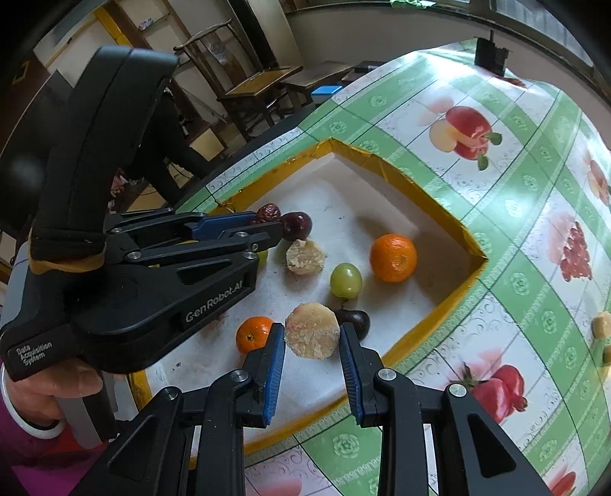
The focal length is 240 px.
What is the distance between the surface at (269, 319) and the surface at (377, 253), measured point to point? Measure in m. ~0.094 m.
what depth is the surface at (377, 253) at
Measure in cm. ~16.0 cm.
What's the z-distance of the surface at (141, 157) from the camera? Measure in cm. ~84.6 cm.
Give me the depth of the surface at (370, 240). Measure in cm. ~19.3 cm.
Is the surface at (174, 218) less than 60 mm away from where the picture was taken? No.
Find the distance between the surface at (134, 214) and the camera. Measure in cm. ~12.6 cm.
